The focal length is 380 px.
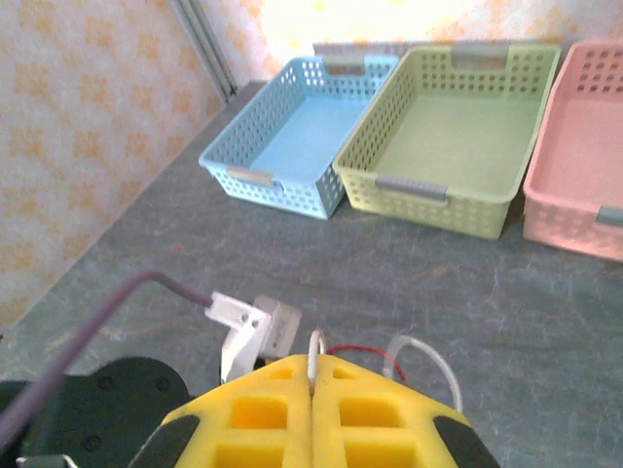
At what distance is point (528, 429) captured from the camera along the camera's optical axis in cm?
32.1

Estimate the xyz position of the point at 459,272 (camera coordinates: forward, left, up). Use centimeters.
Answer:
(42.8, -16.3, -4.7)

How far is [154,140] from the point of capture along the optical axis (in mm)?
778

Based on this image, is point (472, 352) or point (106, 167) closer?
point (472, 352)

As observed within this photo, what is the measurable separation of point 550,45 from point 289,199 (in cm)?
40.7

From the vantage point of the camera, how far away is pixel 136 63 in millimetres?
710

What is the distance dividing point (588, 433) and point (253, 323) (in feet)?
0.943

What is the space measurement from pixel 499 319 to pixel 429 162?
0.246 meters

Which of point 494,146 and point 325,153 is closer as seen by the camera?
point 494,146

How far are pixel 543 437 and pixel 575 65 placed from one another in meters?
0.468

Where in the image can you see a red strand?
(361, 348)

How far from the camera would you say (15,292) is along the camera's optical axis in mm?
626

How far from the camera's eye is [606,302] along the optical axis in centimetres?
36.6

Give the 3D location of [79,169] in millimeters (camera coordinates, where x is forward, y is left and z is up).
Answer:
(667, 417, 109)

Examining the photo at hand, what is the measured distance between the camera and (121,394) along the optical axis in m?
0.185

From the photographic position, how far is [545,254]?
1.354ft

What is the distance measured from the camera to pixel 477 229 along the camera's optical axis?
1.424 ft

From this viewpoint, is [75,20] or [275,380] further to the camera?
[75,20]
